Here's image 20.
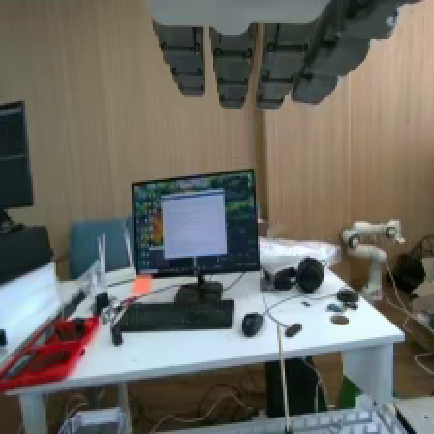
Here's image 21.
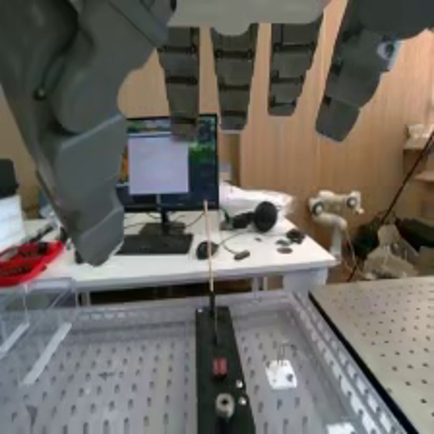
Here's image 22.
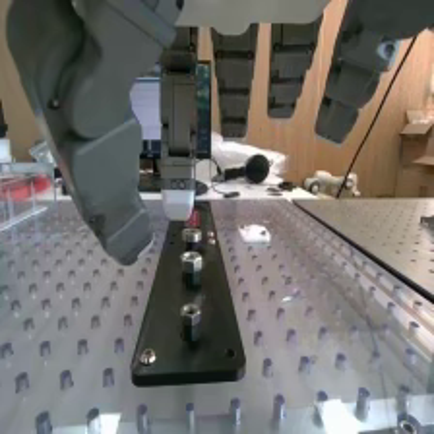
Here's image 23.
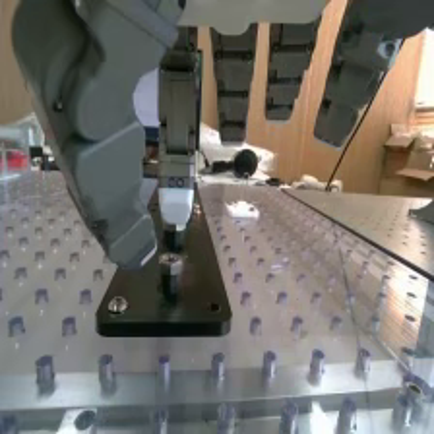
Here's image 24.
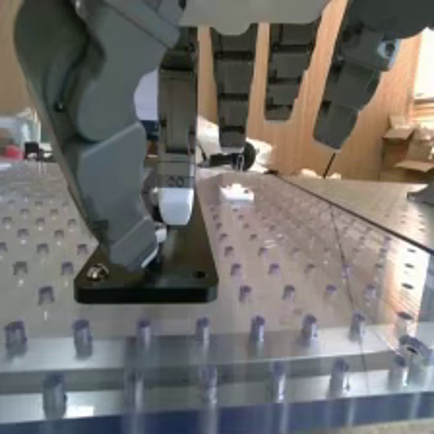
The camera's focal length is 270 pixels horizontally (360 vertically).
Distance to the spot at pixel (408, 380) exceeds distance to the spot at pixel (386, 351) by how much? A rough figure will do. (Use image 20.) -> My estimate is 1.0 m.
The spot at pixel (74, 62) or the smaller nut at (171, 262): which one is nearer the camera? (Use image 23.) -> The spot at pixel (74, 62) is nearer.
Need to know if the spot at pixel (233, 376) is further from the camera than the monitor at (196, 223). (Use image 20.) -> yep
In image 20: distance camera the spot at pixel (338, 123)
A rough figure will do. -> Roughly 2.6 m.
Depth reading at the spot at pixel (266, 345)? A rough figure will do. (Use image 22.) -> I'd say 0.2 m.
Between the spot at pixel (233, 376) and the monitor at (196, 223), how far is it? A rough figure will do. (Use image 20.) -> Estimated: 1.2 m.
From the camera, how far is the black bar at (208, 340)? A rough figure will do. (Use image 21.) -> It's roughly 0.5 m from the lens.
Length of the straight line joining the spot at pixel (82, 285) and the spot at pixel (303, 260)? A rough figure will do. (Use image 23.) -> I get 0.2 m.
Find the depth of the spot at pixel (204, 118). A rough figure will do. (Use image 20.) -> Roughly 2.6 m.
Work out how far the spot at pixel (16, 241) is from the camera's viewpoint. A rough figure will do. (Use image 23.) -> That's 0.2 m.
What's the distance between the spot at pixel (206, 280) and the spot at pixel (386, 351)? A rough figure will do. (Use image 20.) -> It comes to 0.8 m.
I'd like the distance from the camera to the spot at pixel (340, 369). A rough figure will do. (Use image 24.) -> Roughly 0.1 m.
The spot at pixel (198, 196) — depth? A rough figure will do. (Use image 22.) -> I'd estimate 1.0 m.
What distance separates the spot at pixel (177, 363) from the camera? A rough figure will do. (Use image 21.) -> Looks like 0.4 m.
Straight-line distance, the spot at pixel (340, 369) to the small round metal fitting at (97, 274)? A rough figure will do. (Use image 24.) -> They're about 0.1 m apart.
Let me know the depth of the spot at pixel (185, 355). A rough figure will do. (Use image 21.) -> Close to 0.4 m.
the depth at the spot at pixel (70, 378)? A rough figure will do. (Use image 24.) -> Around 0.1 m.
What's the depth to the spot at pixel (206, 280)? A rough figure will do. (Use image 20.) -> 1.3 m, roughly.
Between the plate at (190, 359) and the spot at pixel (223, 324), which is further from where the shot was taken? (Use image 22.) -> The spot at pixel (223, 324) is the farther one.
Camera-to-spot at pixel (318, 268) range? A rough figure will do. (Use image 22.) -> Somewhere near 0.3 m.
